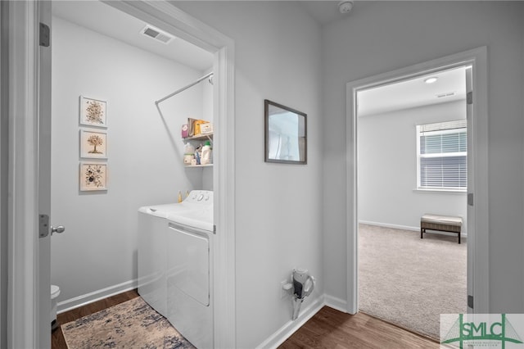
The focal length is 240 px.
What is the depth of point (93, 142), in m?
2.399
